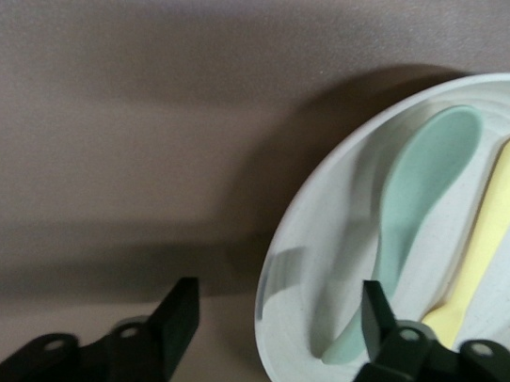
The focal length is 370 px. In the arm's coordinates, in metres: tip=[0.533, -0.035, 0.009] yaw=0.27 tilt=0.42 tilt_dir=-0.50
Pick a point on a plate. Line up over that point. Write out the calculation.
Plate: pixel (320, 259)
Where the gripper would land: (276, 297)
Offset right in the image ≈ 0.024 m
Offset up in the image ≈ 0.013 m
Image right, in the arm's axes = (cos(yaw), sin(yaw)) = (cos(0.27), sin(0.27)) = (0.964, 0.267)
Image up, in the arm's axes = (-sin(yaw), cos(yaw)) = (-0.267, 0.964)
Move = offset right × image right + offset up × image up = 0.024 × (0.964, 0.267) + 0.013 × (-0.267, 0.964) = (0.020, 0.019) m
New position = tip + move = (0.533, -0.035) + (0.020, 0.019) = (0.553, -0.016) m
Distance to move = √(0.020² + 0.019²) = 0.028 m
Lined up before the move (within 0.02 m)? 0.028 ≥ 0.02, so no
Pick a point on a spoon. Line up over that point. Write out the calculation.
Spoon: pixel (437, 153)
Where the gripper would land: (276, 297)
Offset right in the image ≈ 0.072 m
Offset up in the image ≈ 0.065 m
Image right, in the arm's axes = (cos(yaw), sin(yaw)) = (cos(0.27), sin(0.27)) = (0.964, 0.267)
Image up, in the arm's axes = (-sin(yaw), cos(yaw)) = (-0.267, 0.964)
Move = offset right × image right + offset up × image up = 0.072 × (0.964, 0.267) + 0.065 × (-0.267, 0.964) = (0.052, 0.082) m
New position = tip + move = (0.533, -0.035) + (0.052, 0.082) = (0.585, 0.047) m
Distance to move = √(0.052² + 0.082²) = 0.097 m
Lined up before the move (within 0.02 m)? 0.097 ≥ 0.02, so no
